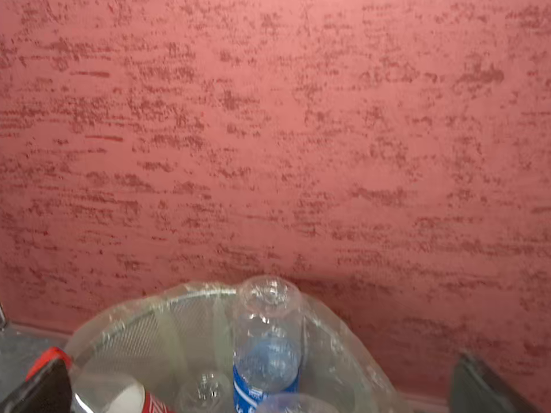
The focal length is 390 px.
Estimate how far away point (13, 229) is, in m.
0.70
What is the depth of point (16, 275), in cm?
74.6
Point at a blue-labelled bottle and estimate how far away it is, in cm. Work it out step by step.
Location: (270, 299)
Endpoints: (234, 350), (302, 351)
Span in pixels = √((302 - 234)² + (351 - 350)²) = 68 px
Actual span ≈ 6.5 cm
Distance = focal length · actual span / span in pixels = 390 · 6.5 / 68 = 37.3 cm
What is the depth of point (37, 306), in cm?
76.6
